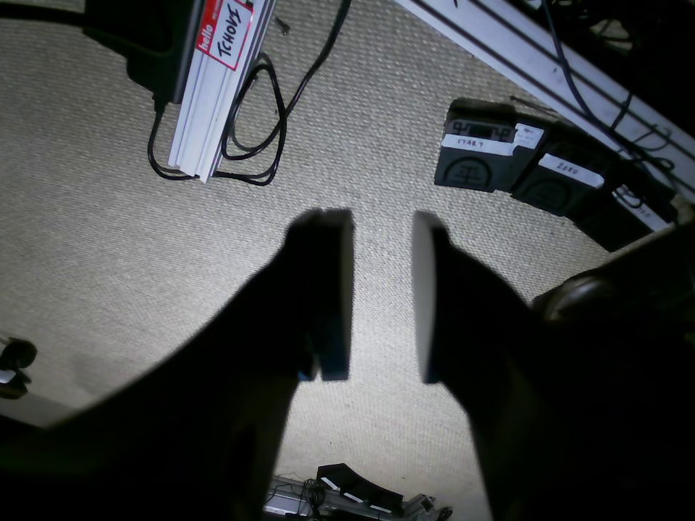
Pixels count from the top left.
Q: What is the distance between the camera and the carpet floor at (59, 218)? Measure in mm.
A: 795mm
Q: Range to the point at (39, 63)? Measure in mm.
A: 597mm
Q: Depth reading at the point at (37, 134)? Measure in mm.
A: 678mm
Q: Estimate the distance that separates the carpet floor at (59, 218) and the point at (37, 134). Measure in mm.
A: 176mm
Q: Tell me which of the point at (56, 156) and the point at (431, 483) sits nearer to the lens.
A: the point at (56, 156)
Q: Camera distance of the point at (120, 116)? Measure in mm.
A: 630mm
